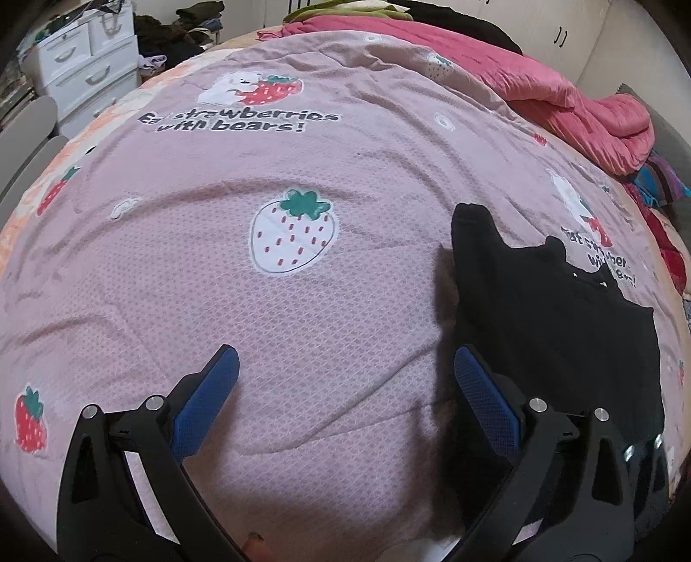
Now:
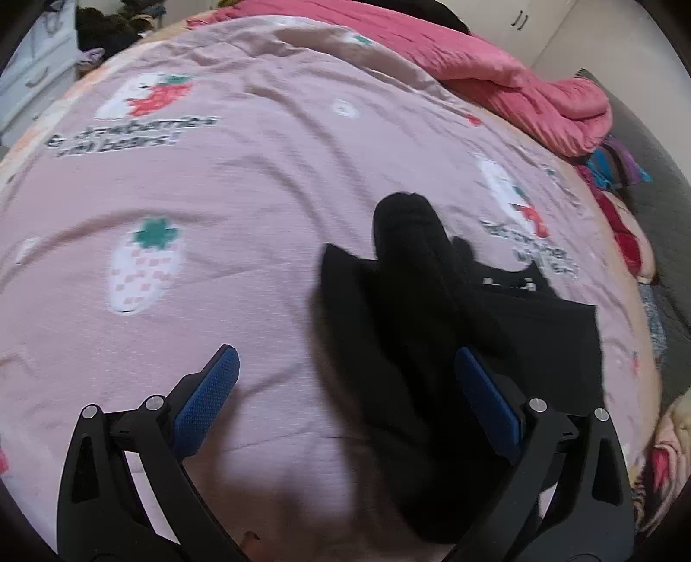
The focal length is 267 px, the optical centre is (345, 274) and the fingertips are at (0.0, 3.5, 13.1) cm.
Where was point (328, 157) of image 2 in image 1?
[448, 160]
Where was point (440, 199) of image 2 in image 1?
[533, 207]
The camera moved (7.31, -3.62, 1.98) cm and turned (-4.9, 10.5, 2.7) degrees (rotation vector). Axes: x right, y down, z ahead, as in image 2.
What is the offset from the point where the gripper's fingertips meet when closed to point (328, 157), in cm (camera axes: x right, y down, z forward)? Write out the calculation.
In image 1: (448, 160)
Lens distortion: too large to triangulate
Depth by eye: about 24.0 cm
Right of the camera: about -1.6 cm
Down from the camera: about -11.4 cm
From the fingertips = (right, down, depth) - fingertips = (-1.6, -11.4, 24.0) - (0.0, 3.5, 13.1) = (-1.6, -14.9, 10.9) cm
Between the fingers? no
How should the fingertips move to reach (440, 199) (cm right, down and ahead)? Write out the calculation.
In image 1: (533, 207)
Lens distortion: too large to triangulate
Depth by eye: about 27.7 cm
Right of the camera: about 10.7 cm
Down from the camera: about -8.4 cm
From the fingertips = (right, down, depth) - fingertips = (10.7, -8.4, 27.7) - (0.0, 3.5, 13.1) = (10.7, -11.9, 14.6) cm
Between the fingers? no
